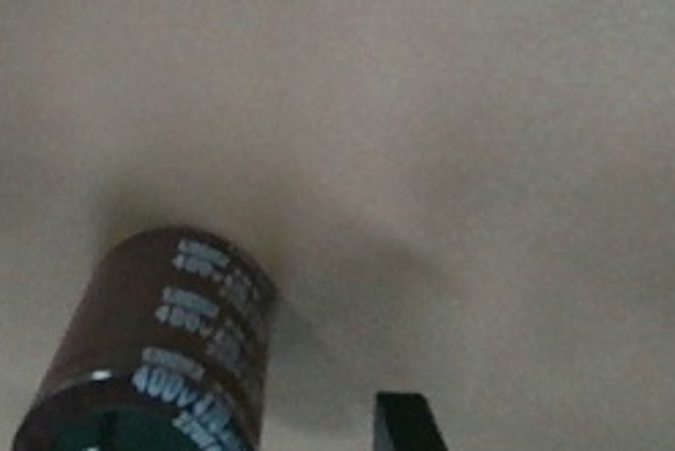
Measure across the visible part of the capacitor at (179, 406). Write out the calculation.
Physical size ≈ 2.8 cm
Edges: (37, 393), (262, 414)
Apparent size = √((262 − 37)² + (414 − 393)²) = 226 px
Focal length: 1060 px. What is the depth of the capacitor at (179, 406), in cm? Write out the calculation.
Distance from the camera = focal length × physical size / apparent size = 1060 × 2.8 / 226 = 13.1 cm
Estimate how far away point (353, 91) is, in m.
0.156
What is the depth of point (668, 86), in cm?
15.1
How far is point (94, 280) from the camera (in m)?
0.155
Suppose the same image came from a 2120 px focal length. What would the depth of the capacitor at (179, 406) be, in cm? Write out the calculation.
Distance from the camera = focal length × physical size / apparent size = 2120 × 2.8 / 226 = 26.3 cm
